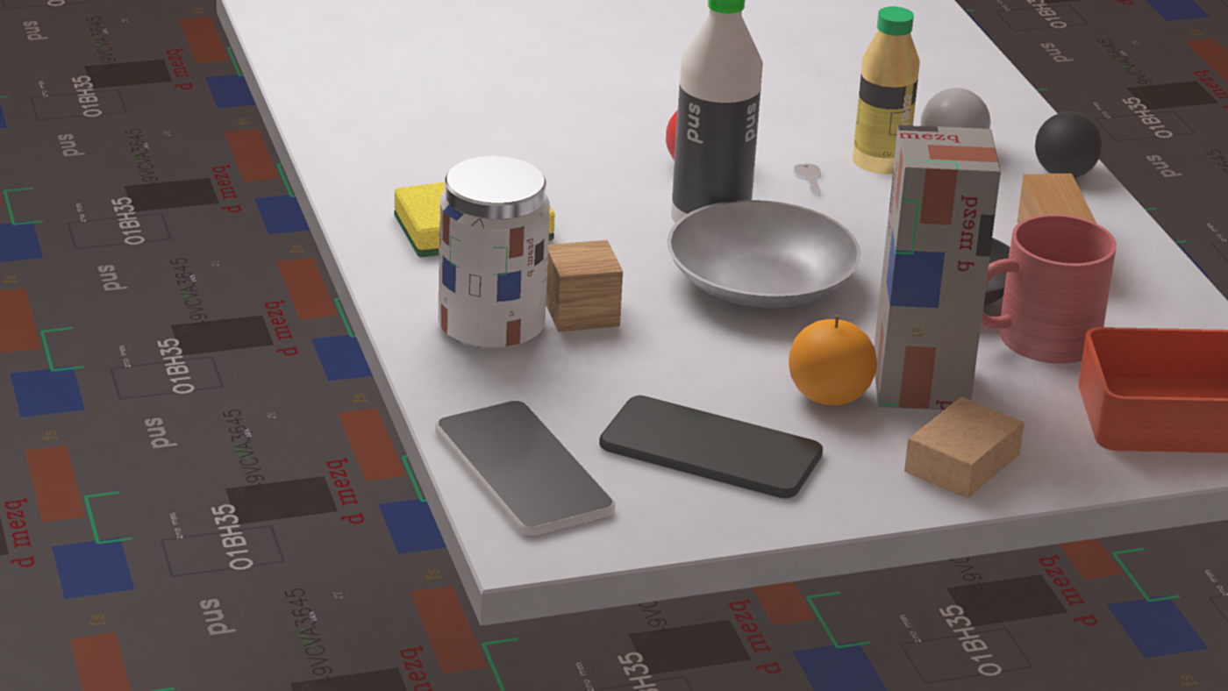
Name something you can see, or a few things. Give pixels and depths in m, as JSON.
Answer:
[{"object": "bowl", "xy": [763, 252], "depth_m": 2.413}, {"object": "key", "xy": [809, 175], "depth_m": 2.531}]

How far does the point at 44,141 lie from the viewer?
421.7 centimetres

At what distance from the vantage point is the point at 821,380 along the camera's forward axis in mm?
2197

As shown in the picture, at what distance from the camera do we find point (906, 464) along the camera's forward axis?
2.15m

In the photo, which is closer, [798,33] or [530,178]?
[530,178]

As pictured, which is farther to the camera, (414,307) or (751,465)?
(414,307)

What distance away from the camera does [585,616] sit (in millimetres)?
3328

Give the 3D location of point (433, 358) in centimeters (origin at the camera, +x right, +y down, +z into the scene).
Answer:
(-13.6, 1.0, 226.1)

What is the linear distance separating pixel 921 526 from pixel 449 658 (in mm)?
1233

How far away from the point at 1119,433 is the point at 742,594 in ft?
4.03

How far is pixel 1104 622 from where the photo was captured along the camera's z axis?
11.036 ft

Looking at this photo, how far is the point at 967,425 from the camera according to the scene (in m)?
2.16

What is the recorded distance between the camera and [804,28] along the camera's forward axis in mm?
2785

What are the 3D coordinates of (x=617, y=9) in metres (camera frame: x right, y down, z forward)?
(0.003, -0.314, 2.802)

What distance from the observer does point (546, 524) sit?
6.785 ft

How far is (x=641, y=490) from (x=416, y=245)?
0.37 metres

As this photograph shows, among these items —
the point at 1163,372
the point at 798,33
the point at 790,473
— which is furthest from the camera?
the point at 798,33

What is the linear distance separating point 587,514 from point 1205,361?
0.52 m
